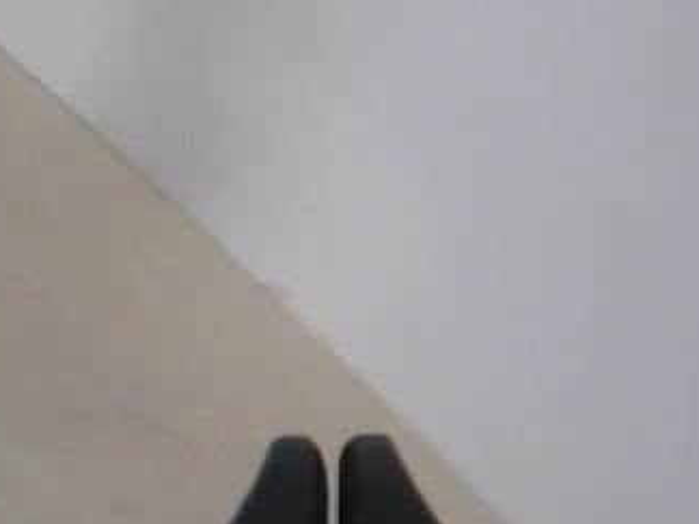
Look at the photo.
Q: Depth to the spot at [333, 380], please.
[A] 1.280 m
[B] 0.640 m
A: B
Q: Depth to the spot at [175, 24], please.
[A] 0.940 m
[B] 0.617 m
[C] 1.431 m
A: B
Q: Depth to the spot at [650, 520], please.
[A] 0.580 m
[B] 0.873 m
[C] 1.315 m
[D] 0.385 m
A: A
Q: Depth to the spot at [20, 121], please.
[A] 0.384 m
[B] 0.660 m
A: B
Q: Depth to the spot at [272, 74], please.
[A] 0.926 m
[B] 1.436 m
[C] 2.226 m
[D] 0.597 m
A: D
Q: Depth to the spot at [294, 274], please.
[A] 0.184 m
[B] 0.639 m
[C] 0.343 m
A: B
